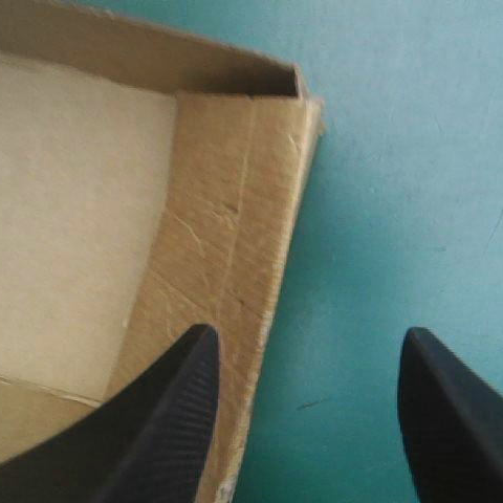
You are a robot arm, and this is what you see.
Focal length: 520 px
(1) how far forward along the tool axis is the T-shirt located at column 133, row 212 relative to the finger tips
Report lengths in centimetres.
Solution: not in view
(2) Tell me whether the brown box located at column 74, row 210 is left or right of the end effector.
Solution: left
